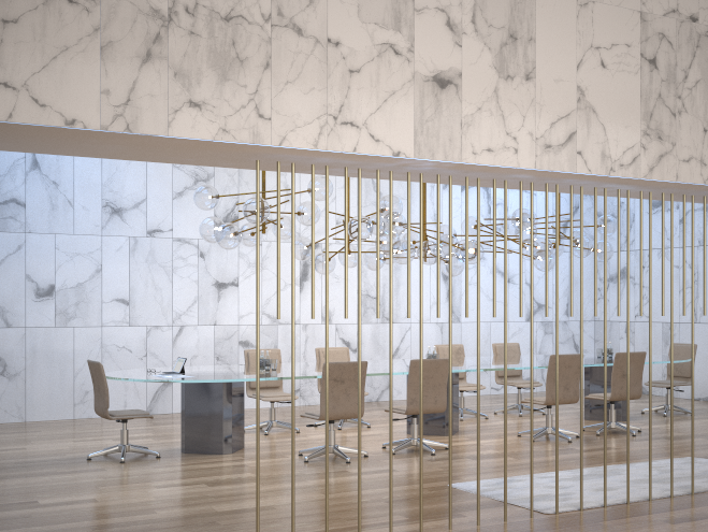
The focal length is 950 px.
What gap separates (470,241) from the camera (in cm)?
1120

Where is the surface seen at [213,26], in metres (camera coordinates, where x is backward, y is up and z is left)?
(-5.53, 1.37, 0.80)

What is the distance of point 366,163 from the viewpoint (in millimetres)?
6412

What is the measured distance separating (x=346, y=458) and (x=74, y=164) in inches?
243

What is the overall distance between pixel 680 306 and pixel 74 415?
382 inches

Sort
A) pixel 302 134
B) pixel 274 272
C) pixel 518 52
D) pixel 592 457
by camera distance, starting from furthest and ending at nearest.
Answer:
pixel 274 272
pixel 592 457
pixel 518 52
pixel 302 134

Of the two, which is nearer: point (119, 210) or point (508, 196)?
point (119, 210)

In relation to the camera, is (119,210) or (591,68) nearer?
(591,68)

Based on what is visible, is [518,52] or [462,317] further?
[462,317]

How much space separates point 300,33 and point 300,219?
5.17 m

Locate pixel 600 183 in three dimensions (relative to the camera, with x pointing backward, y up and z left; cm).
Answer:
(-740, 64, -191)

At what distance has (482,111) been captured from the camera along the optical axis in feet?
21.1

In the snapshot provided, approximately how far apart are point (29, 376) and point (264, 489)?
19.3ft

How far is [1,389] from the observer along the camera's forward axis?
12.5 m

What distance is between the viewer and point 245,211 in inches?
386

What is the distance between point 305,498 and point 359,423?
1684 mm

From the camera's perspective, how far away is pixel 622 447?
403 inches

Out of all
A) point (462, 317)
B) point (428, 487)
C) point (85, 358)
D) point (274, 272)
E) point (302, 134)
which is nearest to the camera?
point (302, 134)

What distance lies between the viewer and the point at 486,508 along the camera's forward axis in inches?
283

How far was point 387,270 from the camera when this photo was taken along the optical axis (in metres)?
15.3

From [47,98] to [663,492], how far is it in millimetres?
5584

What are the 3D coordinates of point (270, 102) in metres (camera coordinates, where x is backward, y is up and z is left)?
(-5.69, 0.96, 0.49)

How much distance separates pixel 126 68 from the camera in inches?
208
